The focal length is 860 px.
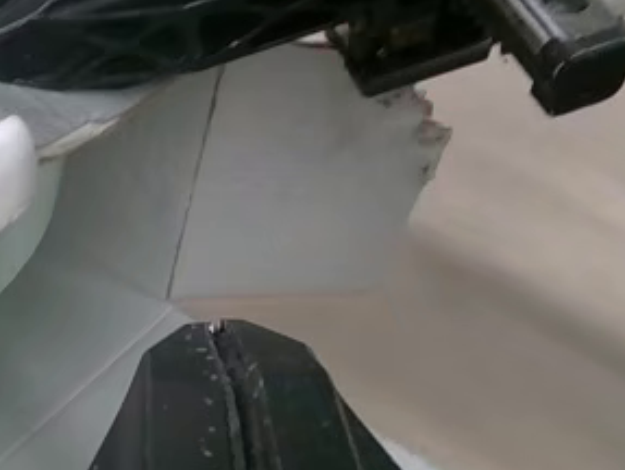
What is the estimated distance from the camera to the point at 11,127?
12.4 centimetres

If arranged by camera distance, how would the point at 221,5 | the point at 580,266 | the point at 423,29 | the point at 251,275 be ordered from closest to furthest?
the point at 221,5, the point at 423,29, the point at 251,275, the point at 580,266

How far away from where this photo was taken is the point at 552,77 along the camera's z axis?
0.425ft

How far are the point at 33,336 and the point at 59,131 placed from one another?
8.1cm

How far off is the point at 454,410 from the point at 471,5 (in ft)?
0.37

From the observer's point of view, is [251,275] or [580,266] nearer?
[251,275]

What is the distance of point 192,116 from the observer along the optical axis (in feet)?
0.60

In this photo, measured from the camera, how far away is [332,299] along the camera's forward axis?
0.24m

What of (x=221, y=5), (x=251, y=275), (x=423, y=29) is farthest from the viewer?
(x=251, y=275)

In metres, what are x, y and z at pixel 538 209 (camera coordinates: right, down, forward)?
(0.074, -0.008, 0.299)

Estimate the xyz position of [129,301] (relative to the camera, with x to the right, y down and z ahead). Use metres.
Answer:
(-0.047, 0.017, 0.217)

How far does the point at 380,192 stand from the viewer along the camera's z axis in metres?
0.21

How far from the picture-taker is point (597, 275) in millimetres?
281

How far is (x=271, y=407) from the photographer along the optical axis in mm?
73

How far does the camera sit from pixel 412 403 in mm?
220

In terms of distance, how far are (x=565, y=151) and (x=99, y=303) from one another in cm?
19.3

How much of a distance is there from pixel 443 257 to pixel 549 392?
5.2 cm

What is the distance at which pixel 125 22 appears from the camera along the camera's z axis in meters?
0.14

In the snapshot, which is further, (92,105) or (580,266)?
(580,266)

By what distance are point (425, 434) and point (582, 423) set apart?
4.5 centimetres

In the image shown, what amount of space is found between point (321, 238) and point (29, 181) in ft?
0.34

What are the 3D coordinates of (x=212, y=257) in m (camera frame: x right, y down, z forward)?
(-0.025, 0.005, 0.214)

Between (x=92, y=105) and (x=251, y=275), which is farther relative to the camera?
(x=251, y=275)
